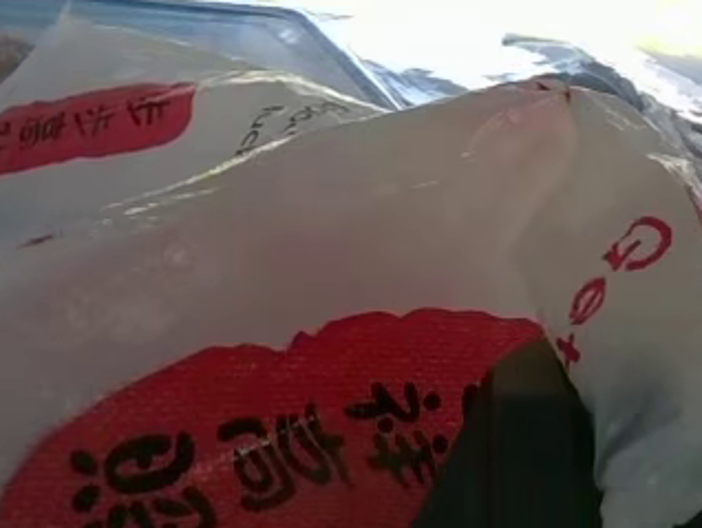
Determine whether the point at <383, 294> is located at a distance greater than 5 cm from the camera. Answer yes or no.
yes

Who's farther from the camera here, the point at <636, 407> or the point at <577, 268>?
The point at <577, 268>, it's more distant.

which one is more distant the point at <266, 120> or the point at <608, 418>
That would be the point at <266, 120>.

